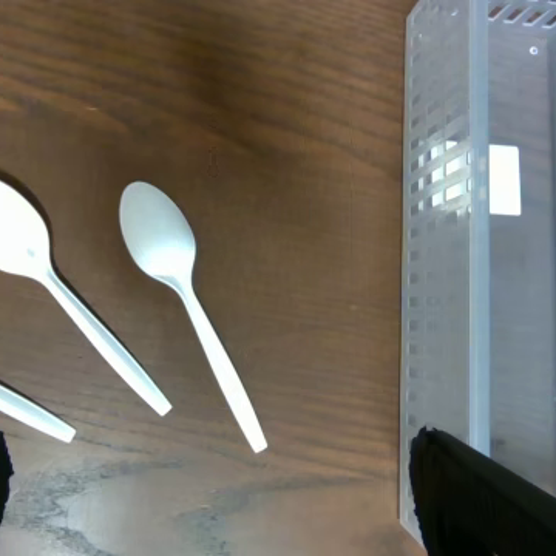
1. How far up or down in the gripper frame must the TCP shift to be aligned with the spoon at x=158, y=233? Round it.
0.03 m down
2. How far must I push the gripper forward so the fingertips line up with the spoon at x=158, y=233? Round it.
0.20 m
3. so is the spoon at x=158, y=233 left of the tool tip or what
yes
